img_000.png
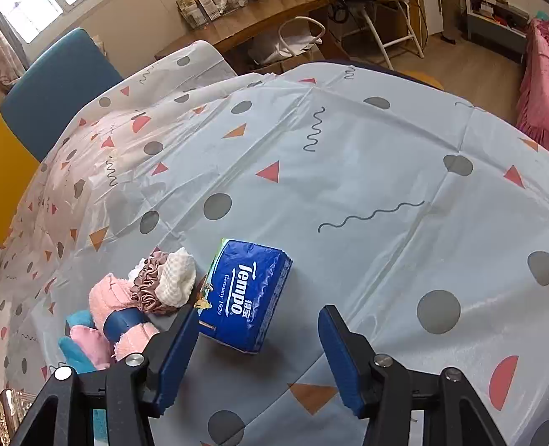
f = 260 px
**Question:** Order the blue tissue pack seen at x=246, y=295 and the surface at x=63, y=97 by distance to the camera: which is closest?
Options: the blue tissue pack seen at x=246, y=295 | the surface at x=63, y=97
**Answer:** the blue tissue pack seen at x=246, y=295

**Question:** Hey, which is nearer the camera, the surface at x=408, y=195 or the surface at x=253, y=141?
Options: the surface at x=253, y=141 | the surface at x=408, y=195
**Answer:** the surface at x=408, y=195

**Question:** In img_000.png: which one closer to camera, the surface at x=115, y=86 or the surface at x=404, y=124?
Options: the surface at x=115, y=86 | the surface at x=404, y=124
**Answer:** the surface at x=404, y=124

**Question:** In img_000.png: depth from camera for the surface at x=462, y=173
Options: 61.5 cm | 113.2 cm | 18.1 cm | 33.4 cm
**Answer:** 18.1 cm

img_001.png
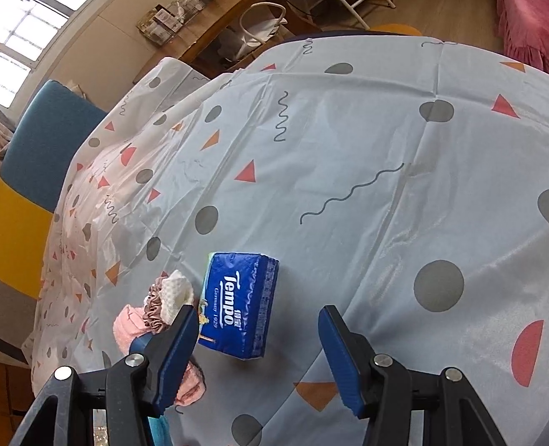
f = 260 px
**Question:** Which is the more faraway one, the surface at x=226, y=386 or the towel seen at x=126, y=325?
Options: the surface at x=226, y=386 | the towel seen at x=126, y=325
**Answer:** the towel seen at x=126, y=325

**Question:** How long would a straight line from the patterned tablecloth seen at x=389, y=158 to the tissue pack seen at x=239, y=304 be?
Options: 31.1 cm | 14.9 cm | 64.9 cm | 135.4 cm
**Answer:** 14.9 cm

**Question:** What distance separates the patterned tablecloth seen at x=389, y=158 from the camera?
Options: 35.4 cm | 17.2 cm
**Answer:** 17.2 cm

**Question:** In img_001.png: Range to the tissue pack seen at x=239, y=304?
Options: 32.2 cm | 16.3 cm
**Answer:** 16.3 cm

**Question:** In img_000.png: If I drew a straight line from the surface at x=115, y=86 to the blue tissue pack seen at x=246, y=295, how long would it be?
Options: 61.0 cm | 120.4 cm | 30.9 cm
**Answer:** 61.0 cm

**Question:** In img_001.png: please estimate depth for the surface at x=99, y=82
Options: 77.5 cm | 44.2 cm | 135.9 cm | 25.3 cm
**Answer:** 77.5 cm

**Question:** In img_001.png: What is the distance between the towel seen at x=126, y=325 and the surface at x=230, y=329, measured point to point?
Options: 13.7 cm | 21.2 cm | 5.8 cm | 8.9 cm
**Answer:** 13.7 cm

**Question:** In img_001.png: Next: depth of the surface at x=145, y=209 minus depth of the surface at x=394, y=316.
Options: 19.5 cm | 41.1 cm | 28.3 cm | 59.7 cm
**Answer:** 19.5 cm

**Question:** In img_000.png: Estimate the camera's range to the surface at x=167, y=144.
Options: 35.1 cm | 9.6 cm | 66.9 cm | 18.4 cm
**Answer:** 35.1 cm

